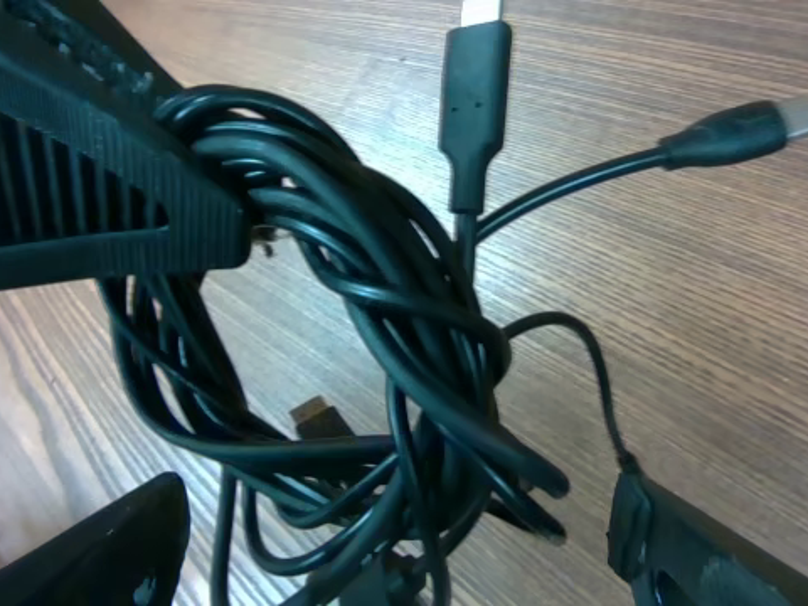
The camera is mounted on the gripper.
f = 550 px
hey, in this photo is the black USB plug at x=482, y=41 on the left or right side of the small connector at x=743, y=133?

Left

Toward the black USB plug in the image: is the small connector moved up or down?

Up

